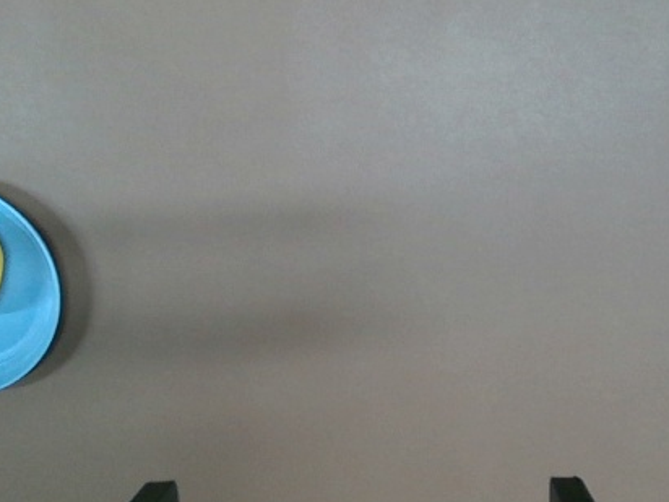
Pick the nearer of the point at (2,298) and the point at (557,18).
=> the point at (557,18)
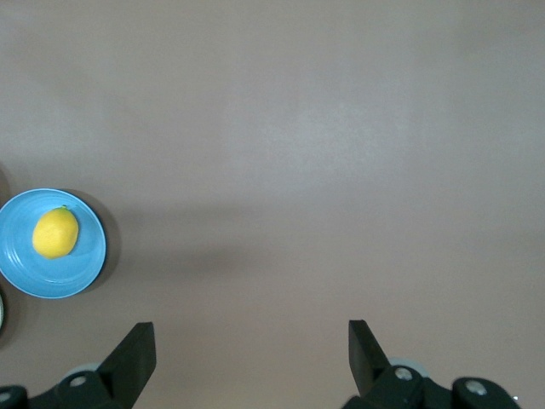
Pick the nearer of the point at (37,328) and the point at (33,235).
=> the point at (33,235)
